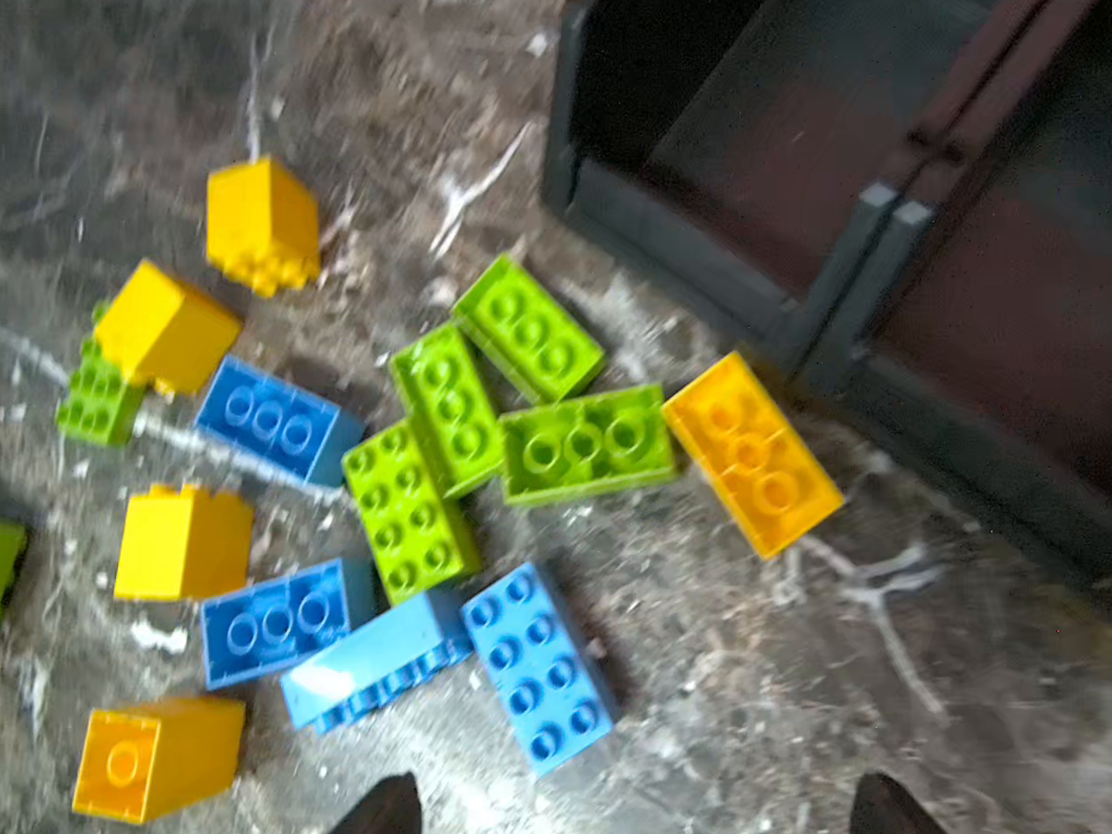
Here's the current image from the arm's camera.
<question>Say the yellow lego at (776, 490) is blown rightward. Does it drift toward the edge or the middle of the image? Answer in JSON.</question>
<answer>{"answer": "the edge"}</answer>
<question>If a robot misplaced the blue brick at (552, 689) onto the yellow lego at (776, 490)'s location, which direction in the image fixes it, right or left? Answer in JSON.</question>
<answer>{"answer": "left"}</answer>
